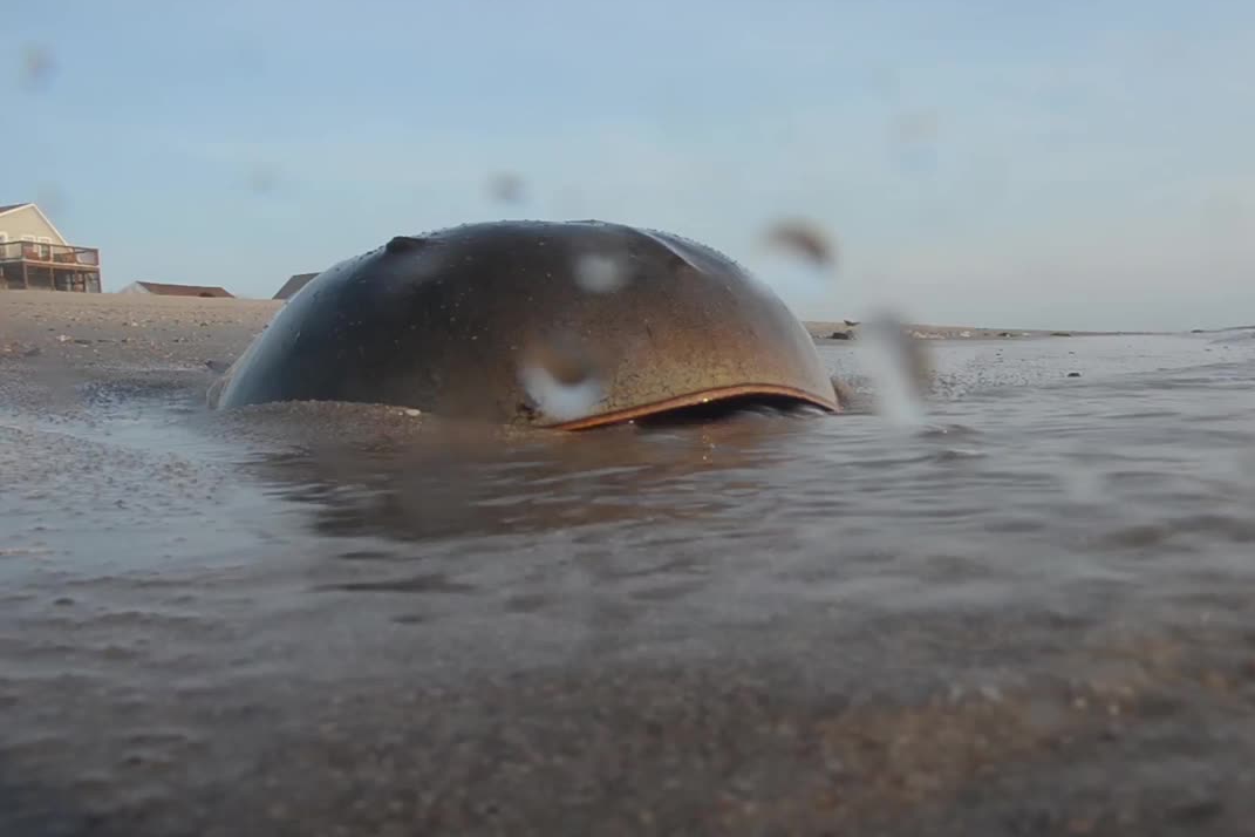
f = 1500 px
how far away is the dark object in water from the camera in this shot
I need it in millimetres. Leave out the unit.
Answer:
588
